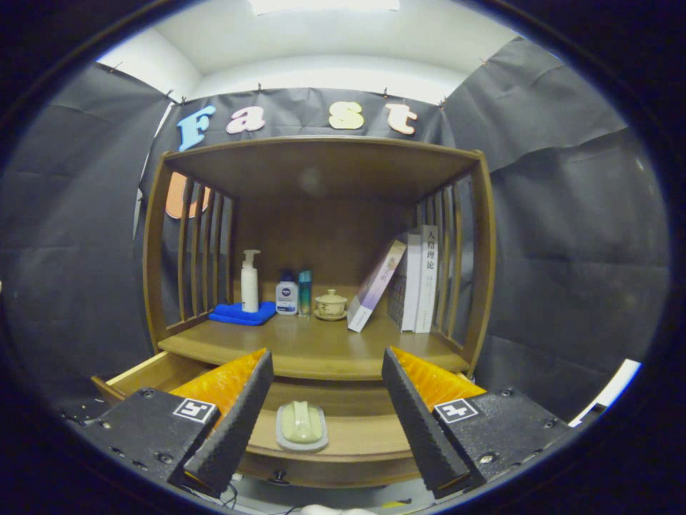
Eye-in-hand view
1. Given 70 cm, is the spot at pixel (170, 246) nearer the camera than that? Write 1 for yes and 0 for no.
0
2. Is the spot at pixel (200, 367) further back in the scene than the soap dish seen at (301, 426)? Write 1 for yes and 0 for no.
1
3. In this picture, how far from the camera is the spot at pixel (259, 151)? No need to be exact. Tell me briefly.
The spot at pixel (259, 151) sits about 32 cm away.
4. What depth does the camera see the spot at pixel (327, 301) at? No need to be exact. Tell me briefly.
About 55 cm from the camera.
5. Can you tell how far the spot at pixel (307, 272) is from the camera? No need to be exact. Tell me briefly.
That's 59 cm.
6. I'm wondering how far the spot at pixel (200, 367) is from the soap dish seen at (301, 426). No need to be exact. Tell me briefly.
About 25 cm apart.
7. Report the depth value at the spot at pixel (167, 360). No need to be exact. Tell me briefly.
About 26 cm from the camera.
